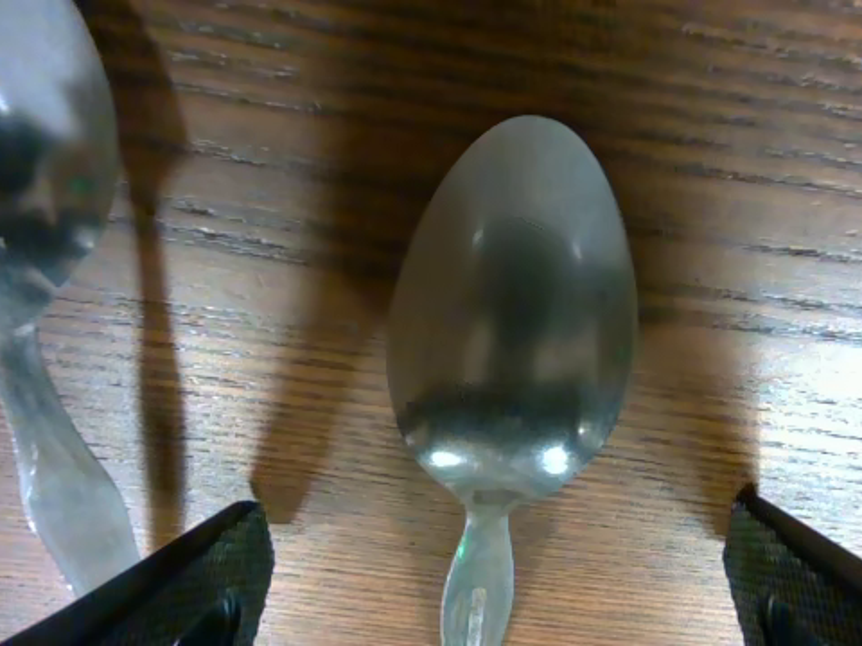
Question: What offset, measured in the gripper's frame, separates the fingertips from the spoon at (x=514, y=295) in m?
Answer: Right by 0.002 m; up by 0.046 m; back by 0.010 m.

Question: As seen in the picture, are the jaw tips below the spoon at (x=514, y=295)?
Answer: Yes.

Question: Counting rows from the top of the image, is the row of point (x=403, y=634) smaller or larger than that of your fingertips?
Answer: Larger.

